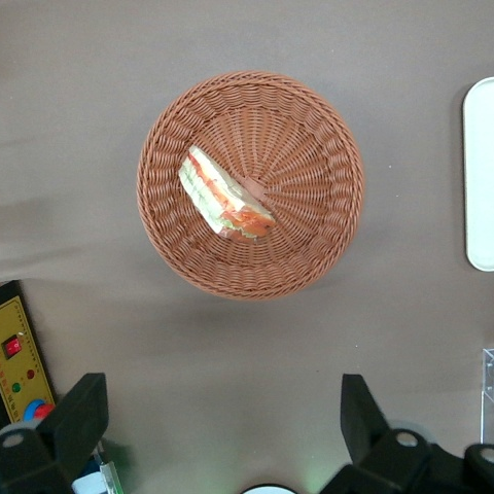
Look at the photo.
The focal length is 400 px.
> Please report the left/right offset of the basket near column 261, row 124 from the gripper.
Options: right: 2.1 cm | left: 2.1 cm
right: 2.1 cm
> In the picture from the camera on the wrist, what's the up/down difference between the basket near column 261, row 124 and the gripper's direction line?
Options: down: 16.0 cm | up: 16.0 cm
up: 16.0 cm
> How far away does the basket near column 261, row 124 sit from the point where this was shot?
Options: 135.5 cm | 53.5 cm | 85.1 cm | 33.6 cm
53.5 cm
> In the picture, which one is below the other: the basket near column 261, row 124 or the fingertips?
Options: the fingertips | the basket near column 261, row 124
the fingertips
